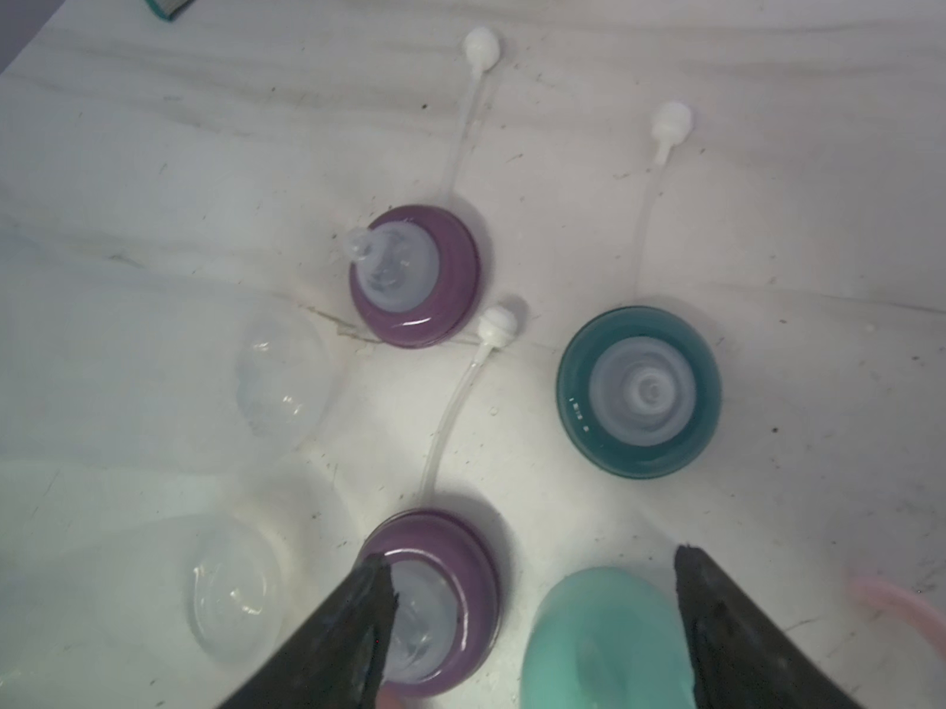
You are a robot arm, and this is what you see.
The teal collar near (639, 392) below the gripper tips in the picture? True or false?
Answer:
False.
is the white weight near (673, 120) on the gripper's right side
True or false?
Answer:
True.
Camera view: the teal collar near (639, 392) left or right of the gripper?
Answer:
right
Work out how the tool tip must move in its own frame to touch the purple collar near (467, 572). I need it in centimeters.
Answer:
It's 2.6 cm to the left, 6.0 cm down and 4.3 cm forward.
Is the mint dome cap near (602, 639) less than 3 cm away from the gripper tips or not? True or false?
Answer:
False.
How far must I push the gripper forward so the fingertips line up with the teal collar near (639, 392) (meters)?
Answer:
Close to 0.066 m.
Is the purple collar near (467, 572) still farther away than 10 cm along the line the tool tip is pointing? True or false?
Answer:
False.
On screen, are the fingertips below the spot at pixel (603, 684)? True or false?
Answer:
False.
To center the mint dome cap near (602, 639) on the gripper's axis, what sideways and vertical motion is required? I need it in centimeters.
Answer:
Aligning the claw with the mint dome cap near (602, 639) in the end effector's frame takes 2.5 cm to the right and 6.0 cm down.
